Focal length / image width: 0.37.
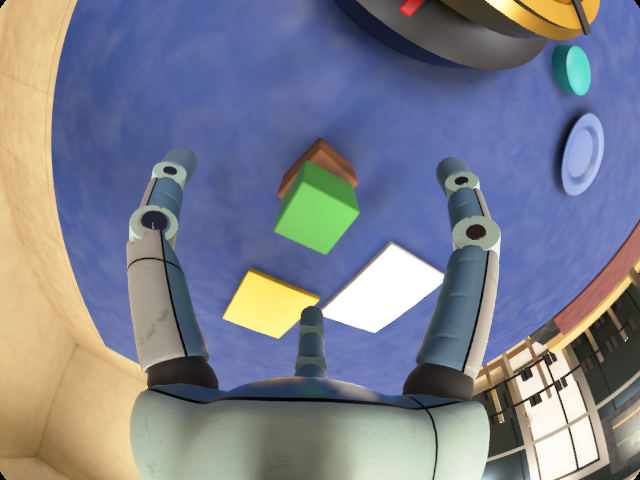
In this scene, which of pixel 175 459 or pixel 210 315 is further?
pixel 210 315

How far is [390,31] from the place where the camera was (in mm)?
103

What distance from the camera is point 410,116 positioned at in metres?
0.172

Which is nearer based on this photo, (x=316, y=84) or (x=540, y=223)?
(x=316, y=84)

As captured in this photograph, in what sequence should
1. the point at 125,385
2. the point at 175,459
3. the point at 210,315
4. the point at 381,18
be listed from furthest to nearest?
1. the point at 125,385
2. the point at 210,315
3. the point at 381,18
4. the point at 175,459

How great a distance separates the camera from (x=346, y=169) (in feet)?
0.561

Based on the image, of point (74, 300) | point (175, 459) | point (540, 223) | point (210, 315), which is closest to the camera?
point (175, 459)

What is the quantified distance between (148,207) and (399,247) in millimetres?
240

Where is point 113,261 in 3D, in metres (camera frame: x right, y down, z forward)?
(-0.332, 0.035, 0.281)

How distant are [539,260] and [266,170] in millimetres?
436

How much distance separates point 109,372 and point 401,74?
21.561 feet

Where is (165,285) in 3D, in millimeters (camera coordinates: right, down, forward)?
(-41, 12, 54)

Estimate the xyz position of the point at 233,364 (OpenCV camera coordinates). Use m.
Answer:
(-0.202, 0.291, 0.479)

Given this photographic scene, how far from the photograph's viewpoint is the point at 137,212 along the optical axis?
0.063 metres

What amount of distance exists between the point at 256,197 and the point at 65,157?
28.7 centimetres

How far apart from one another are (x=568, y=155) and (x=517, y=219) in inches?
4.44

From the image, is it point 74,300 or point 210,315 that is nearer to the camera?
point 210,315

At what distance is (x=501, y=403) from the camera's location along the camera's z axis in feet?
7.363

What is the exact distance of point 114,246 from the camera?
0.261 metres

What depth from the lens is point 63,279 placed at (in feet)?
5.166

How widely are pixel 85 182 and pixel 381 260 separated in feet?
1.286

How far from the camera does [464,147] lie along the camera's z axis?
185 millimetres

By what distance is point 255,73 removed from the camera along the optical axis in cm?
15.1
